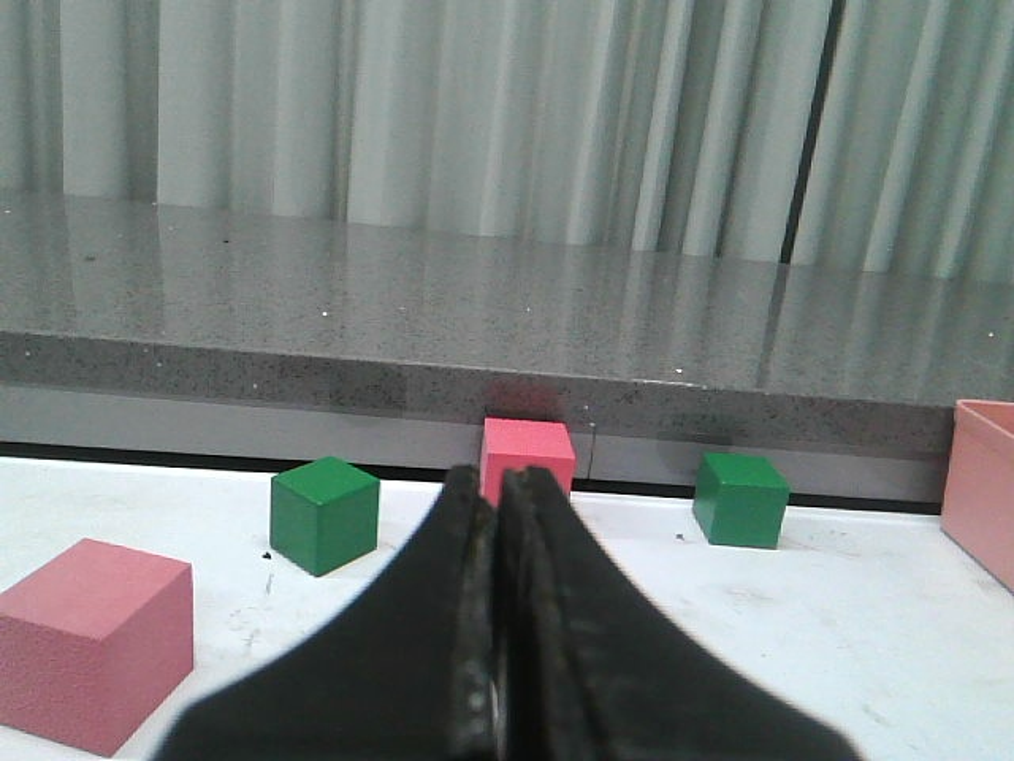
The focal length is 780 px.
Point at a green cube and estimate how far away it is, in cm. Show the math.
Position in the image: (325, 503)
Opposite edges: (322, 575), (326, 457)
Apparent span = √((326 - 322)² + (575 - 457)²) = 118 px
True span ≈ 7.3 cm
Depth = focal length · true span / apparent span = 780 · 7.3 / 118 = 48.3 cm
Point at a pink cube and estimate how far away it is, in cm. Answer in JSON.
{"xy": [97, 627], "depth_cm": 32.1}
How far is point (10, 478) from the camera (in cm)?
54.1
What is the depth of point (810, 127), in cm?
116.8
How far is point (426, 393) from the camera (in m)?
0.57
